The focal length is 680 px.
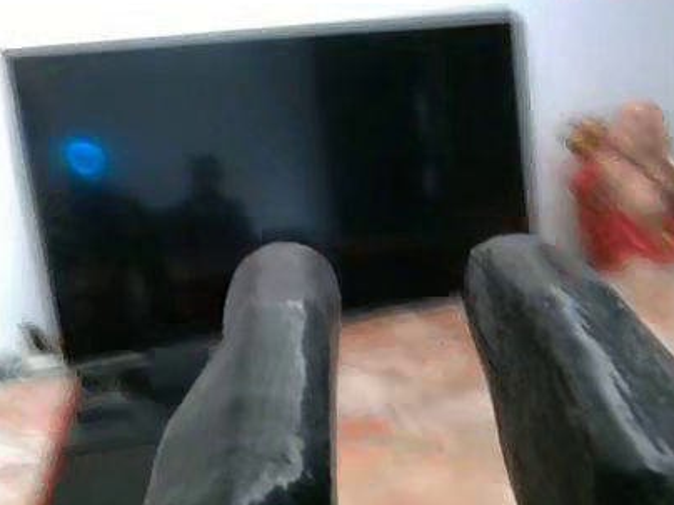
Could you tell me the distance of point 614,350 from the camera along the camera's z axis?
0.07m

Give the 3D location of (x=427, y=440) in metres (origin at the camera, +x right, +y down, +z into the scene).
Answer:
(0.073, 0.152, 0.533)

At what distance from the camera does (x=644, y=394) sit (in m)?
0.06

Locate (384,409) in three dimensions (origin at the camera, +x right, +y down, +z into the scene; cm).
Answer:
(4.3, 14.4, 60.9)

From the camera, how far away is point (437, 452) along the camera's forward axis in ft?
1.68

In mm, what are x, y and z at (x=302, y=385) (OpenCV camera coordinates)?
(-3, 13, 65)

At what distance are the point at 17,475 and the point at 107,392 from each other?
0.25 metres

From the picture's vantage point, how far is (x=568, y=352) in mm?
68

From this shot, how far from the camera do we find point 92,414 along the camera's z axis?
0.72 m

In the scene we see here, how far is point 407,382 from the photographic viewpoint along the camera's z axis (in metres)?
0.68

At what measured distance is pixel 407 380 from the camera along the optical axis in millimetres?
682

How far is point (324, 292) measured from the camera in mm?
87

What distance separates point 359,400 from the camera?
2.101 ft

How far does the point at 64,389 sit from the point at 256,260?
2.633ft
